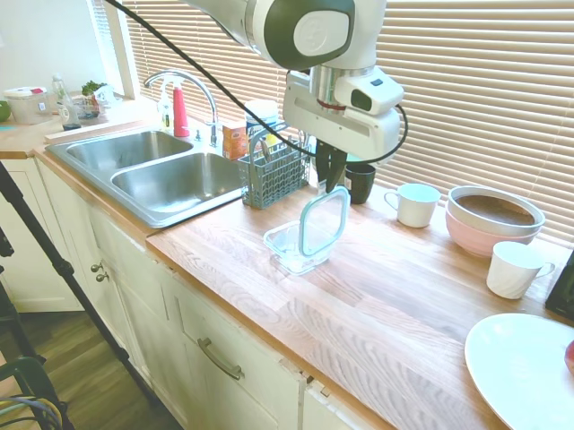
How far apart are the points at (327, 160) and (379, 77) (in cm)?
15.6
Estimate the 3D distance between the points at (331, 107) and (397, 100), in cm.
8.9
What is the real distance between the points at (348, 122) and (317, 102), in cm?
6.1
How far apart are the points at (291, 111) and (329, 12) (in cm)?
21.2
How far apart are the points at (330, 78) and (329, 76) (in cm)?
0.2
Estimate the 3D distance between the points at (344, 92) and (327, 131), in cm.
8.5
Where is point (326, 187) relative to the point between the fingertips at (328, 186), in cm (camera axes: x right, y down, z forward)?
-0.5, 0.3, -1.2
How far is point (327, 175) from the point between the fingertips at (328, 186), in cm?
3.4
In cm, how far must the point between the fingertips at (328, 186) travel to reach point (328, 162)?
5.2
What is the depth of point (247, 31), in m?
0.398
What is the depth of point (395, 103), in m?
0.455
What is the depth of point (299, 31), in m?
0.364
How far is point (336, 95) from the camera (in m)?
0.462
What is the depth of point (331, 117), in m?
0.516
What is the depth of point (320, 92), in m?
0.475
